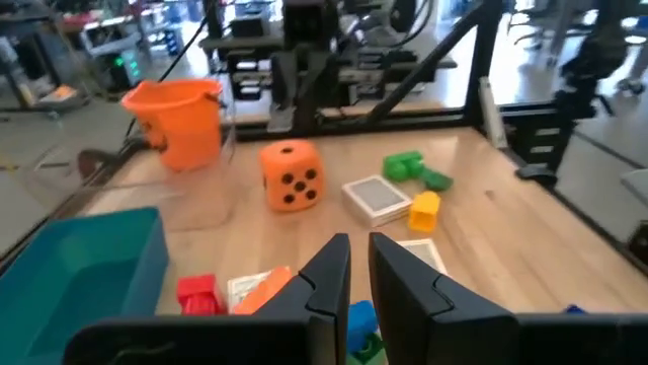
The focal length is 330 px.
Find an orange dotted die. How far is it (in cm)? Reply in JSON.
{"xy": [291, 161], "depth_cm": 44.3}
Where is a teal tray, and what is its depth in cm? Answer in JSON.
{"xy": [84, 277], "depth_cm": 38.3}
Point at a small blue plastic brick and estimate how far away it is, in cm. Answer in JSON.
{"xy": [362, 322], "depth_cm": 26.1}
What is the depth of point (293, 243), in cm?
41.9
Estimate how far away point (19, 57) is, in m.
3.62
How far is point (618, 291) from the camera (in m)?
0.33
